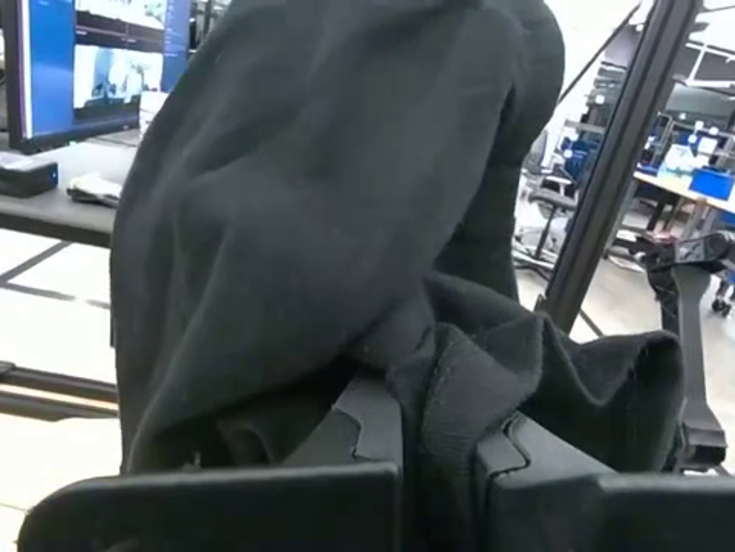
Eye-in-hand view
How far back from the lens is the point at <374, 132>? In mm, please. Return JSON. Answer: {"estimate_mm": 107}
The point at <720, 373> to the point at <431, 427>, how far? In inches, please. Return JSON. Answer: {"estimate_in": 166.2}
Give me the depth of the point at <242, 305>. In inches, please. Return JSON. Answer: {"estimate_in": 3.8}
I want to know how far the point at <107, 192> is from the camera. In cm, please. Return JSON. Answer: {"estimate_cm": 99.1}
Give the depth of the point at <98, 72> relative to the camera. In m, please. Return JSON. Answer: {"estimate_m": 0.961}
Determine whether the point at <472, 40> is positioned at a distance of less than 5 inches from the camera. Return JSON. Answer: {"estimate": true}
